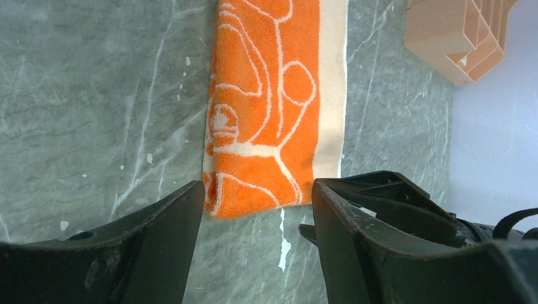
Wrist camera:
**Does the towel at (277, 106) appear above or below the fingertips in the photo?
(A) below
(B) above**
(B) above

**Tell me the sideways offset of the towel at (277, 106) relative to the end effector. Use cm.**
right by 1.4 centimetres

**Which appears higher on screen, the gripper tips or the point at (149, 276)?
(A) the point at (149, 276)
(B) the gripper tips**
(B) the gripper tips

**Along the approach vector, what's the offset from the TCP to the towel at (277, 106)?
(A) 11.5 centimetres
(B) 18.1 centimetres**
(A) 11.5 centimetres

